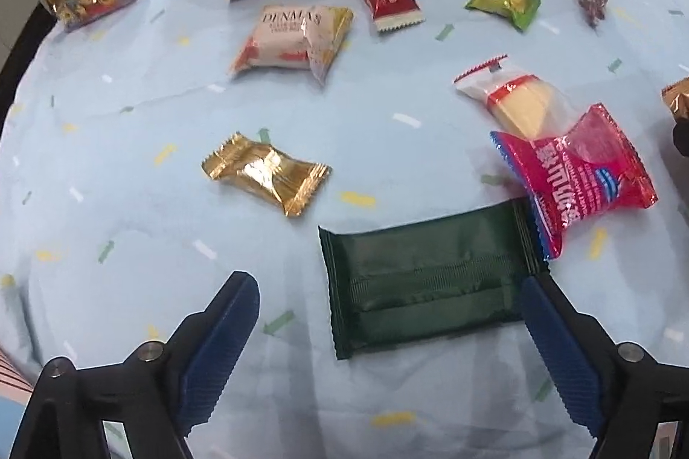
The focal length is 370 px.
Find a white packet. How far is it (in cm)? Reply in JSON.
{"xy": [290, 37], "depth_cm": 17.6}
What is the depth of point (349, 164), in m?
0.172
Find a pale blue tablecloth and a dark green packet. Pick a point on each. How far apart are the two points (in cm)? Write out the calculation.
Pale blue tablecloth: at (112, 153), depth ≈ 18.2 cm
Dark green packet: at (424, 279), depth ≈ 14.3 cm
Offset in the image plane ≈ 19.3 cm
Depth offset = 18.2 - 14.3 = 3.9 cm
Distance = √(offset in the image plane² + depth offset²) = √(19.3² + 3.9²) = 19.7 cm
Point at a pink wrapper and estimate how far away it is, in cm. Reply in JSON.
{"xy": [570, 176], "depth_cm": 13.5}
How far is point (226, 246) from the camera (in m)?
0.156
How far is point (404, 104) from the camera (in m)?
0.185
